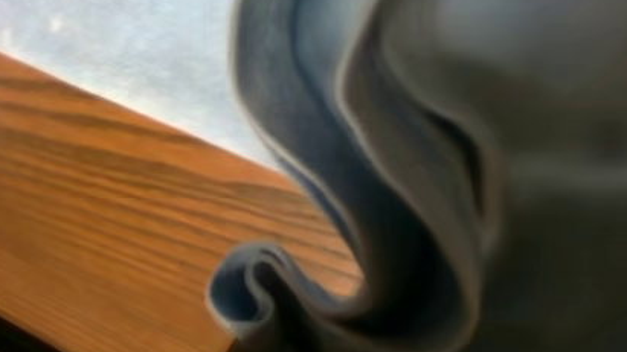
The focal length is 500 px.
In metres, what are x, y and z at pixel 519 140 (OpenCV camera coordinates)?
(0.038, -0.007, 0.096)

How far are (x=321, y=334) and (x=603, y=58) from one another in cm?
6.7

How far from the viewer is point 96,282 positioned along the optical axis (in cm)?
20.8

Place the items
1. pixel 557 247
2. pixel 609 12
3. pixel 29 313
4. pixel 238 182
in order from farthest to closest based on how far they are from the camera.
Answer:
1. pixel 29 313
2. pixel 238 182
3. pixel 557 247
4. pixel 609 12

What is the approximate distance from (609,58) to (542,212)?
0.033 m

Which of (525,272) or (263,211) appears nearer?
(525,272)

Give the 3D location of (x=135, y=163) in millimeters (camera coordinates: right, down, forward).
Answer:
(-56, -4, 150)

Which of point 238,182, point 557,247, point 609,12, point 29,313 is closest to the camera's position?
point 609,12

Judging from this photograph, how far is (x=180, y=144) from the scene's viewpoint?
13.6cm

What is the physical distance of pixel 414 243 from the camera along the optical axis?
0.345ft

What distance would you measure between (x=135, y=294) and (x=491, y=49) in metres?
0.169

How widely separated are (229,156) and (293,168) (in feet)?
0.087

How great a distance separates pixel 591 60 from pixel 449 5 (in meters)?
0.024

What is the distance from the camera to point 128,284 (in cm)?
19.6

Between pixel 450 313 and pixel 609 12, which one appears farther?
pixel 450 313

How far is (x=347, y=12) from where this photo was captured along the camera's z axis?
0.091 meters

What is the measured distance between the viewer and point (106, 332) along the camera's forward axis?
23.5cm

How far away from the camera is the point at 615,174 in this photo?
94mm

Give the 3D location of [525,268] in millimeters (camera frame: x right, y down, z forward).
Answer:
(46, 20, 111)

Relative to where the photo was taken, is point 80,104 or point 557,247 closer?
point 557,247

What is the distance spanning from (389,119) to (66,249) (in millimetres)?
164

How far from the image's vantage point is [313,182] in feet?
0.360

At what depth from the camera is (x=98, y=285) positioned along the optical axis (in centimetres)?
20.9
